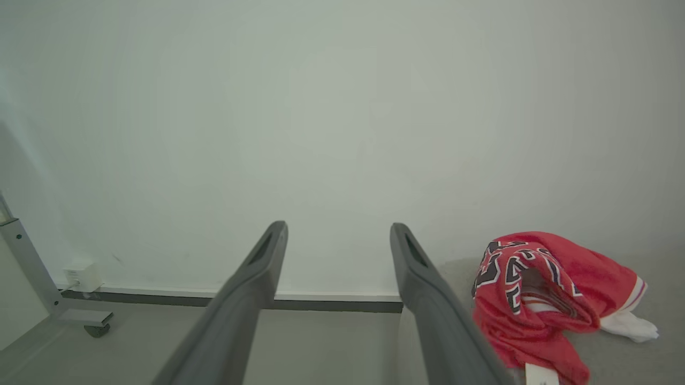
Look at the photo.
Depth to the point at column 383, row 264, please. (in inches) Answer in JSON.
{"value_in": 27.8}
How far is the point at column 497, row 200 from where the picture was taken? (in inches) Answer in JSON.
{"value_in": 23.7}
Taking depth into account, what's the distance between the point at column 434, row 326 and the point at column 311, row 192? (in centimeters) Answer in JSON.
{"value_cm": 59.4}
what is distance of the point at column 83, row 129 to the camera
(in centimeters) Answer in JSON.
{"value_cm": 64.5}
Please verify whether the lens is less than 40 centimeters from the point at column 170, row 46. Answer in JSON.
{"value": false}
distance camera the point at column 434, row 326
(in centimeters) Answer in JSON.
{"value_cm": 6.7}
